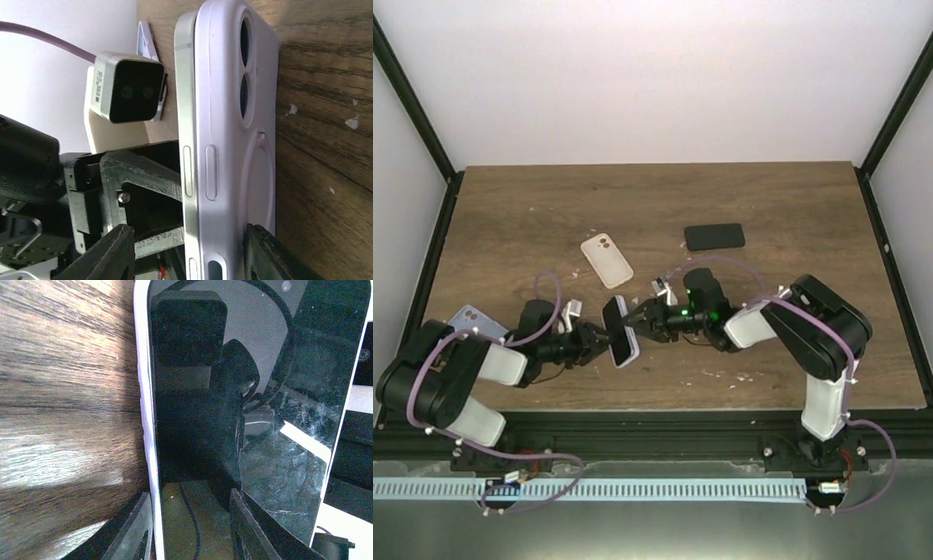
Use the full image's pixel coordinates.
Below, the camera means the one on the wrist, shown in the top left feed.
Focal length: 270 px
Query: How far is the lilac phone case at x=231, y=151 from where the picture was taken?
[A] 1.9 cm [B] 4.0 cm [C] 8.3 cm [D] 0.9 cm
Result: [C] 8.3 cm
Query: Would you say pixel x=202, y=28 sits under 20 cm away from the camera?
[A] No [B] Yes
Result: [B] Yes
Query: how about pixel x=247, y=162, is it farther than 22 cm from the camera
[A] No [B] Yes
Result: [A] No
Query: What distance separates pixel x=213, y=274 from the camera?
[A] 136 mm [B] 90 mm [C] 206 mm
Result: [B] 90 mm
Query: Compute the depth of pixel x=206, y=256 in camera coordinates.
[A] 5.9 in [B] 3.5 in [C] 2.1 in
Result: [B] 3.5 in
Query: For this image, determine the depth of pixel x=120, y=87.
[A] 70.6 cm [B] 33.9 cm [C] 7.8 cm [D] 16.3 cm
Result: [D] 16.3 cm
